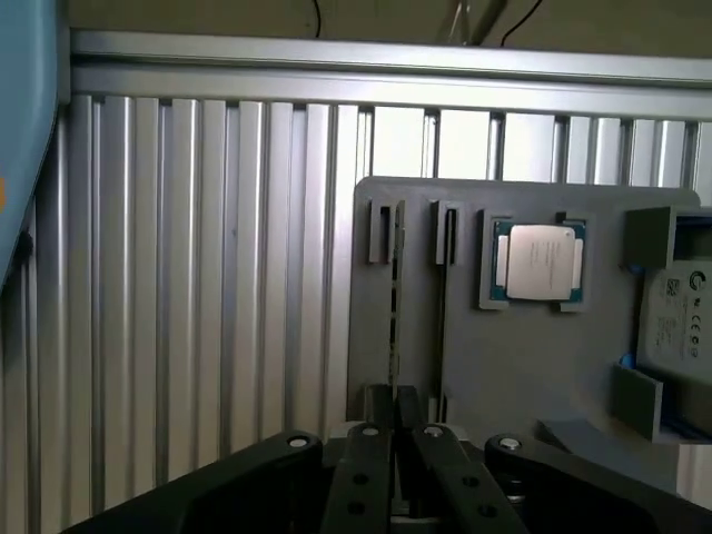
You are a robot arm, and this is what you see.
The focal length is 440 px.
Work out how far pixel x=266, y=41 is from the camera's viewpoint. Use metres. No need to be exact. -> 0.26 m
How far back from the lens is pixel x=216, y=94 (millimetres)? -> 261 mm
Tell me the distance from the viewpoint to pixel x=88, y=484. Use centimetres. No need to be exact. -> 27 cm
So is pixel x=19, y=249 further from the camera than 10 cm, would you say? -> yes
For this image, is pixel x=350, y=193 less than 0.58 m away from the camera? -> yes
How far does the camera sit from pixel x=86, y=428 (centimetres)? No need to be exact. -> 27 cm
